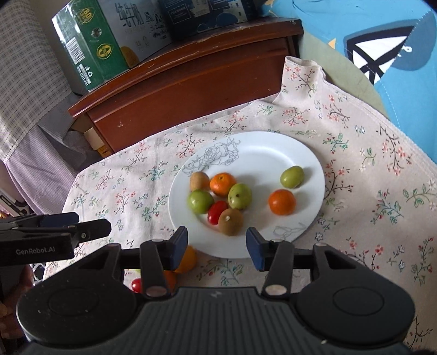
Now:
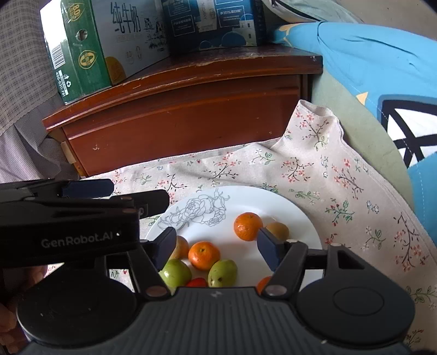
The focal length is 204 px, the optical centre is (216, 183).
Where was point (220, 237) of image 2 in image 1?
[235, 171]
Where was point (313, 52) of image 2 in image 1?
[293, 18]
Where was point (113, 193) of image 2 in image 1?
[139, 160]
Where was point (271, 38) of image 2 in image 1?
[260, 13]
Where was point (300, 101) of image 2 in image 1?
[286, 57]
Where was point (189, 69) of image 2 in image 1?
[192, 46]
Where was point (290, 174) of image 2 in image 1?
[290, 120]
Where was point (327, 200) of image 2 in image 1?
[323, 134]
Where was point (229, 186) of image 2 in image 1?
[239, 133]
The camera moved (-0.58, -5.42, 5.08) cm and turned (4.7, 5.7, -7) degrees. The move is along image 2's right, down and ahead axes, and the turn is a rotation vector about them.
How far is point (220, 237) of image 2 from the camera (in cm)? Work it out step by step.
In image 1: (235, 171)
Lens distortion: small
Corrected for the turn = (235, 171) rotated by (-4.7, -5.7, 7) degrees = (215, 189)
Disparity in y = 189 - 237 = -48 px
Pixels from centre = 189 - 183 = 6 px
Depth = (focal length * move down - pixels from centre * move ahead) / disparity = (204 * (-5.42) - 6 * 5.08) / (-48) = (-1105.68 - 30.48) / (-48) = -1136.16 / (-48) = 23.7 cm
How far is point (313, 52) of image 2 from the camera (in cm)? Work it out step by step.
In image 1: (293, 18)
Lens distortion: too large to triangulate
Depth by eye: about 24.3 cm
